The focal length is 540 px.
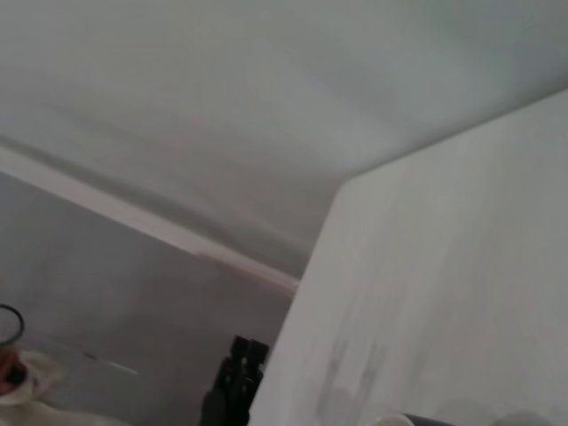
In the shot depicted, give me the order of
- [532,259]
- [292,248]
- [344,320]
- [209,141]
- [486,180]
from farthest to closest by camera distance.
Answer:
[292,248] → [209,141] → [344,320] → [486,180] → [532,259]

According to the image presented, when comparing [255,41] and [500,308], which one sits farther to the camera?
[255,41]

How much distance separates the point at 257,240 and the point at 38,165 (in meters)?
0.573

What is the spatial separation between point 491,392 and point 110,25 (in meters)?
0.550

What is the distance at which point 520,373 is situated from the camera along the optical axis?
341 mm

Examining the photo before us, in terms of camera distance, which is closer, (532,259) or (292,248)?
(532,259)

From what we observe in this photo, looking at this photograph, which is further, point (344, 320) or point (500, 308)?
point (344, 320)

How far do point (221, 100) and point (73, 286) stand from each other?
0.894m

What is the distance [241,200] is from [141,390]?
2.222 ft

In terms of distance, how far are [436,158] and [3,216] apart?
3.866 feet

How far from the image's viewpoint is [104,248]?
1.417 metres

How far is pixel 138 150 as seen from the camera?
1.014 meters

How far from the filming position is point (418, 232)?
523 mm

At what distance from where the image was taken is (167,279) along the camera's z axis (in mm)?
1459

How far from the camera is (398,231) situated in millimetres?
560

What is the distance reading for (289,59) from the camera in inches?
22.26

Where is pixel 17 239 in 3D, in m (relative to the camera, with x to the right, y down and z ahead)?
(-0.684, 0.063, 1.362)

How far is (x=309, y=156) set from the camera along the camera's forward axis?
0.774 meters

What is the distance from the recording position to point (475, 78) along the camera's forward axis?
0.491m

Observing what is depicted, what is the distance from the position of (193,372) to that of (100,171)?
0.609m

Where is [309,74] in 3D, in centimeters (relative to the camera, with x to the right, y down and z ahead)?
(2.1, -15.1, 58.2)

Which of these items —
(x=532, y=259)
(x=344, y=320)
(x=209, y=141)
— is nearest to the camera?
(x=532, y=259)

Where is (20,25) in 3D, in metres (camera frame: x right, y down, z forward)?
(-0.355, -0.249, 0.714)
